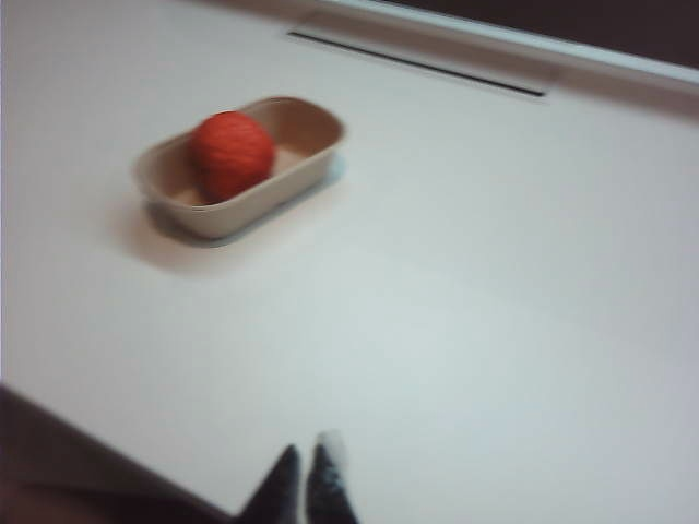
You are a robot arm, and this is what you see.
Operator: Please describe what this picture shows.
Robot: The picture shows a round red object inside an oblong beige container on a white surface, with dark gripper tips visible at the bottom edge.
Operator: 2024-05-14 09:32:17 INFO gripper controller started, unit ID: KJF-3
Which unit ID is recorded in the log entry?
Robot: The recorded unit ID is KJF-3.
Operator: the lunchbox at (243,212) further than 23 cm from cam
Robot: yes
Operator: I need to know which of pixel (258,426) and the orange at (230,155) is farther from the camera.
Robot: the orange at (230,155)
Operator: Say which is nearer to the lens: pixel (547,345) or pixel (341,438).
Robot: pixel (341,438)
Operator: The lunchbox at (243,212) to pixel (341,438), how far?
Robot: 19.8 cm
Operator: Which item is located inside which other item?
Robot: The round red object is in the beige container.
